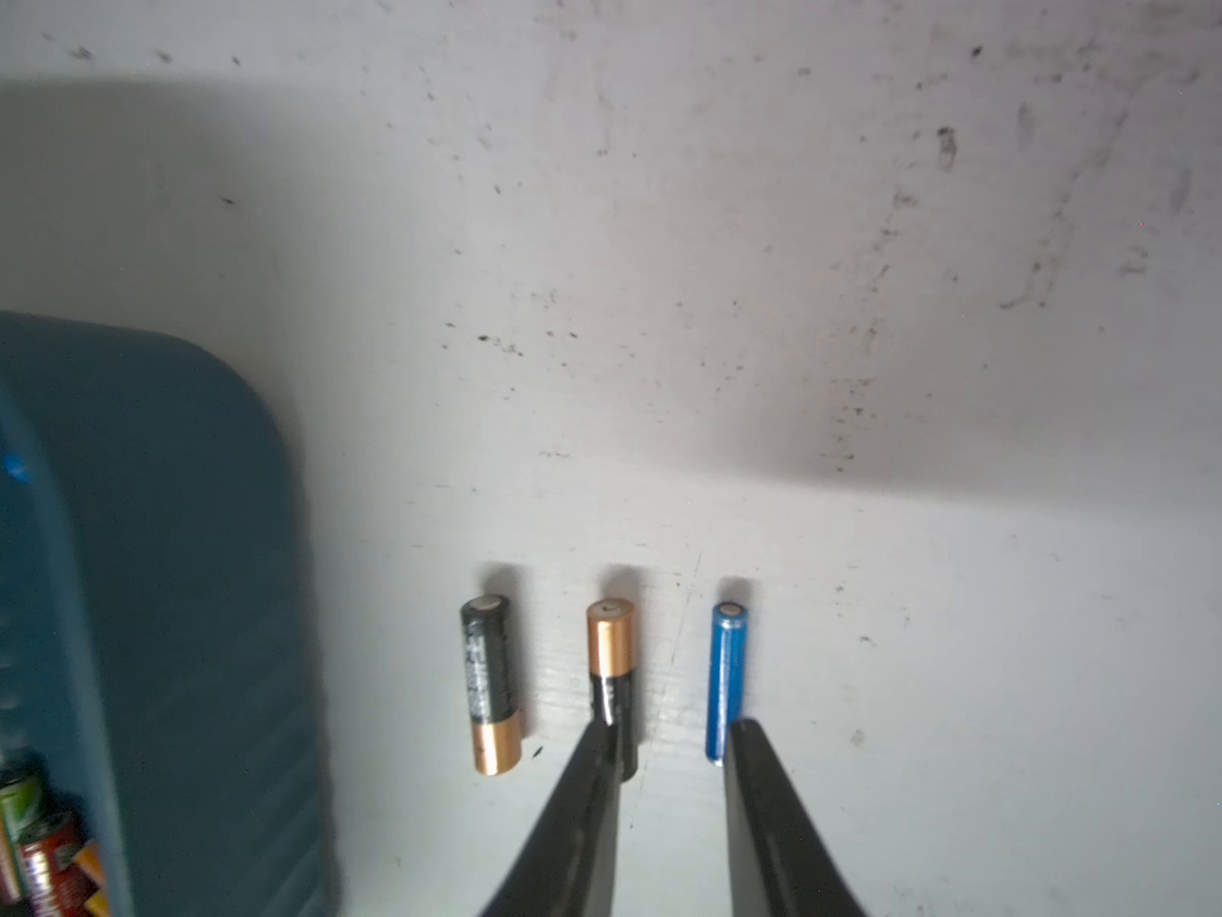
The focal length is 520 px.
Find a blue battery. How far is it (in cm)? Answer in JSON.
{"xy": [728, 619], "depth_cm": 14.3}
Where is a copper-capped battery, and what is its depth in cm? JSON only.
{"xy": [483, 613], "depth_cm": 14.8}
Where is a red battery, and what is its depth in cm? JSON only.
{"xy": [50, 838], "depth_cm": 18.4}
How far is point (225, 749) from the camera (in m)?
0.138
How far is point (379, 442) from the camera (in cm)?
15.7
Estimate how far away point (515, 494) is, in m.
0.154
